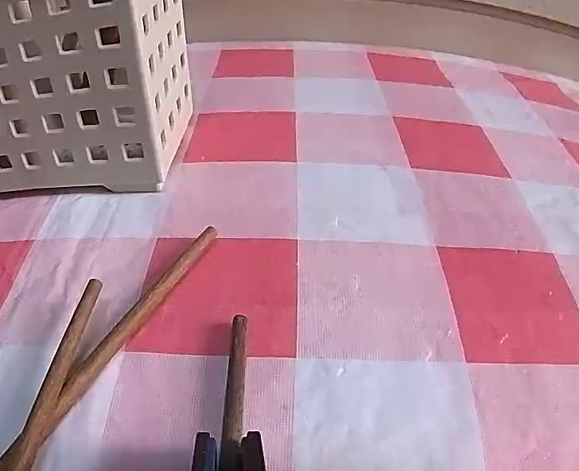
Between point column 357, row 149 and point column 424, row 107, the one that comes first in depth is point column 357, row 149.
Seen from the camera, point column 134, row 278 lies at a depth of 17.6 centimetres.
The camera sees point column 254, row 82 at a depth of 31.9 centimetres.
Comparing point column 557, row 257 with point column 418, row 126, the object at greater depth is point column 418, row 126.
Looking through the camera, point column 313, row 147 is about 25.1 centimetres away.
